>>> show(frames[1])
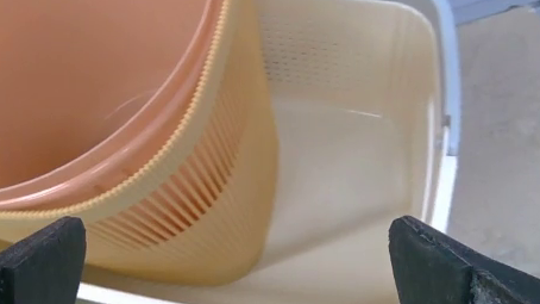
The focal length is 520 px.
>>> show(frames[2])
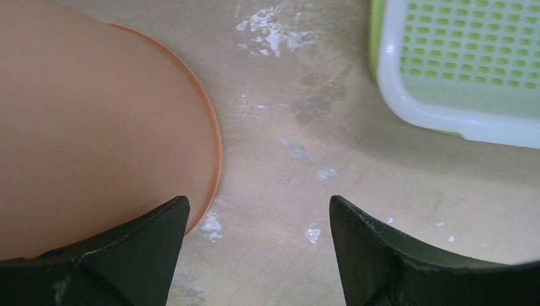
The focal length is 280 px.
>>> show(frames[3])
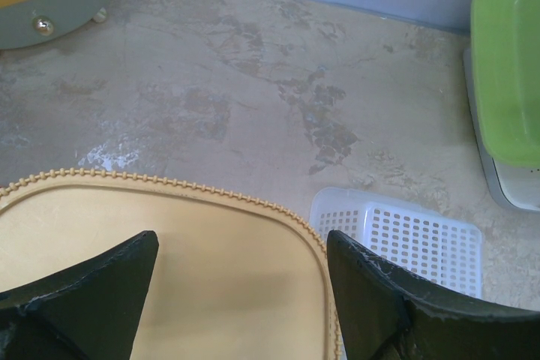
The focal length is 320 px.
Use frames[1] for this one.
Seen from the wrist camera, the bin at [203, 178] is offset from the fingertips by 2.0 centimetres to the left.
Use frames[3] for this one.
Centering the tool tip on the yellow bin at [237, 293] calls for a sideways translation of 0.5 centimetres to the left.
